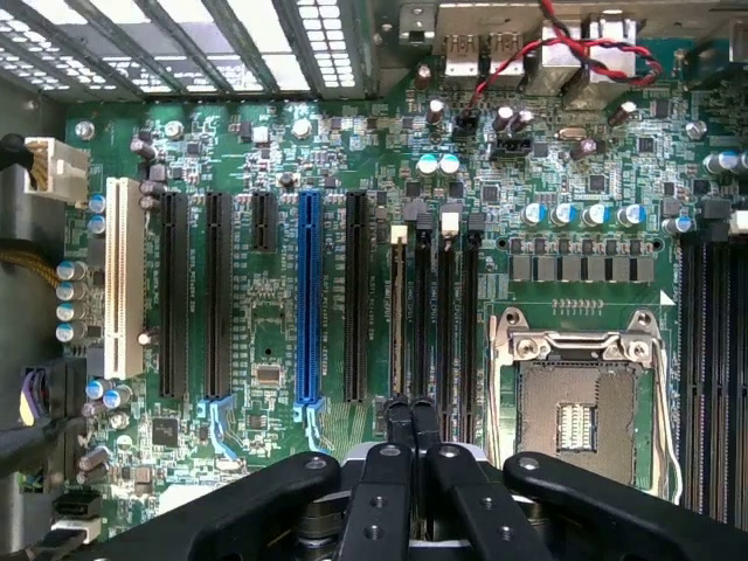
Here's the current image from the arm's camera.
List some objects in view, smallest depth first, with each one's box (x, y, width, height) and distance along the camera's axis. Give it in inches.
black PCI slot: [390, 227, 18, 168], 6.7 in
black RAM slot: [459, 231, 23, 212], 7.3 in
silver capacitor: [704, 151, 36, 24], 7.4 in
white cable connector: [23, 137, 66, 66], 7.4 in
black RAM slot: [679, 235, 28, 277], 7.5 in
black RAM slot: [728, 243, 20, 288], 7.5 in
white PCI slot: [104, 178, 41, 202], 7.6 in
green motherboard: [67, 40, 676, 496], 7.6 in
black PCI slot: [344, 192, 25, 210], 7.6 in
black RAM slot: [436, 237, 19, 205], 7.6 in
black PCI slot: [205, 193, 28, 207], 7.7 in
black RAM slot: [251, 192, 27, 60], 7.7 in
blue PCI slot: [295, 191, 28, 229], 7.7 in
black PCI slot: [411, 214, 23, 183], 7.8 in
silver capacitor: [56, 302, 32, 21], 7.9 in
silver capacitor: [56, 261, 32, 19], 7.9 in
black PCI slot: [159, 192, 32, 207], 7.9 in
silver capacitor: [56, 280, 32, 22], 7.9 in
silver capacitor: [78, 446, 31, 25], 8.0 in
silver capacitor: [76, 464, 33, 21], 8.0 in

